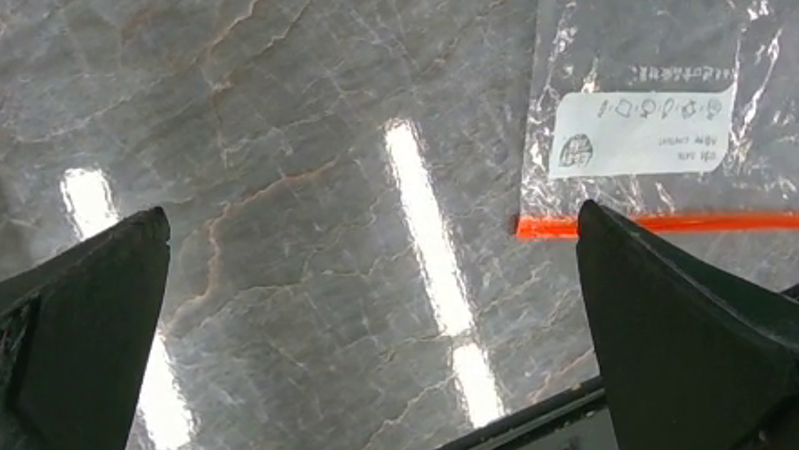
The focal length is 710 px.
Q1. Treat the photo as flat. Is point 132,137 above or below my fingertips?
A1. Point 132,137 appears above the fingertips in the photo.

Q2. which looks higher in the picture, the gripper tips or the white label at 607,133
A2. The white label at 607,133 is higher in the picture.

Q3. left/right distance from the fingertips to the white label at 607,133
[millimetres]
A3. Approximately 149mm right.

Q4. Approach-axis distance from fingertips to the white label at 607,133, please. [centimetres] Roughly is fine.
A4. About 21cm along the axis.

